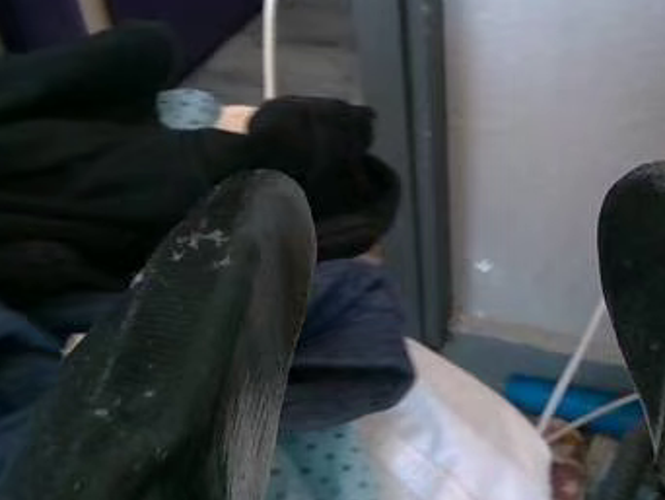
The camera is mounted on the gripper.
- Camera-wise, point 457,137 or point 205,286, which is closer?
- Point 205,286.
- Quick one: point 228,294 nearer the lens than point 461,98? Yes or no?
- Yes.
- What's the distance to point 436,76 from the camera position?
- Roughly 79.5 cm.
